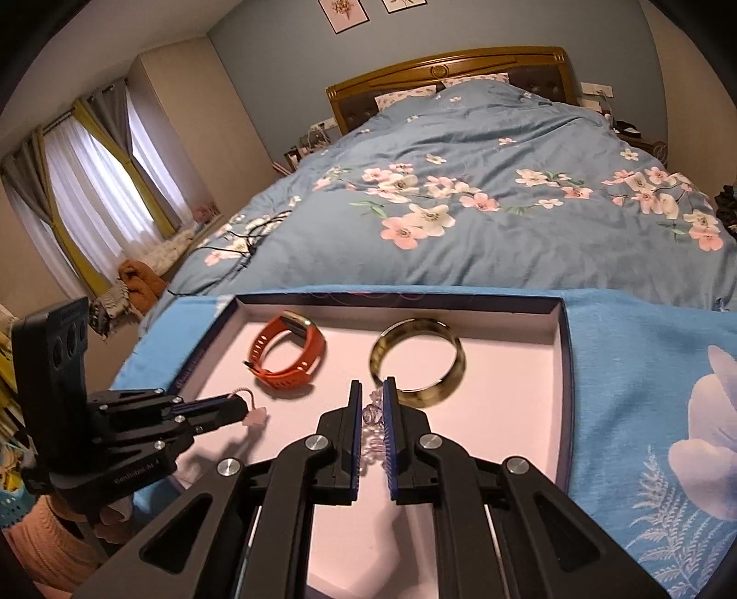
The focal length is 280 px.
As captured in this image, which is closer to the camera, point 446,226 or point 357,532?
point 357,532

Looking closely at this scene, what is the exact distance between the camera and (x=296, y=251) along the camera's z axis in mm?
472

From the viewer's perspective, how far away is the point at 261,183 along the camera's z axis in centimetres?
241.2

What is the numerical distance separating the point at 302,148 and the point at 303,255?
84.68 inches

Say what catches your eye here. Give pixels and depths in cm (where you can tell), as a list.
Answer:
- tray (525, 415): 13.3 cm
- clear crystal bead bracelet (372, 415)

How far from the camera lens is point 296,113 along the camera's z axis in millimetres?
1973

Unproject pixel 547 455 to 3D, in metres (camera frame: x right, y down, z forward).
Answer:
(0.091, 0.070, 0.112)

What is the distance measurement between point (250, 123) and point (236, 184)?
710 millimetres

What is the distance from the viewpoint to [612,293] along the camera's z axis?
146 millimetres

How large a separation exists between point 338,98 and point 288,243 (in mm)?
2004

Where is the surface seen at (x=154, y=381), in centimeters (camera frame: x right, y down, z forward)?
(-27.5, 8.0, 27.7)

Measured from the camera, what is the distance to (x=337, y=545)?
116 millimetres

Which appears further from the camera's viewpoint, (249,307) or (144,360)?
(144,360)

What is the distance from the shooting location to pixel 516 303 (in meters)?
0.157

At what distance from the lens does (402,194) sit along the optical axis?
0.564 m

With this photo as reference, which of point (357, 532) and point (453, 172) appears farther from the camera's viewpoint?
point (453, 172)

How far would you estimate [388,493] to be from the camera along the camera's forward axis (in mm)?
131

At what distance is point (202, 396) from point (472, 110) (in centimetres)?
145.7
